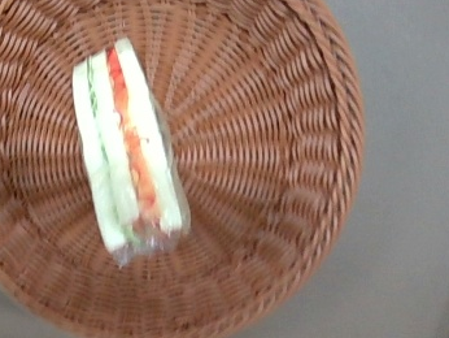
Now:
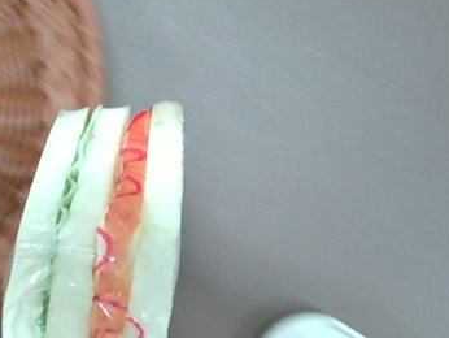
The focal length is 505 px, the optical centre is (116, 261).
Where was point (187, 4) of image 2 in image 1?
out of view
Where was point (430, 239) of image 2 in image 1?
out of view
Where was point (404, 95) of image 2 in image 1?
out of view
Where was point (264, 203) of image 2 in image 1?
out of view
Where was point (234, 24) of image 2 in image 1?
out of view
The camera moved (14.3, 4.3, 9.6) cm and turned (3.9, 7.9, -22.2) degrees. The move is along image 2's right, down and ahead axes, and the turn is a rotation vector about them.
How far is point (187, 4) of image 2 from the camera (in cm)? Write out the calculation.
Same point in image 1: out of view, so can't triangulate
Depth ≈ 28.6 cm
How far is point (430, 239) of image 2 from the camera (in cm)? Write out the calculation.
Same point in image 1: out of view, so can't triangulate
Depth ≈ 31.0 cm
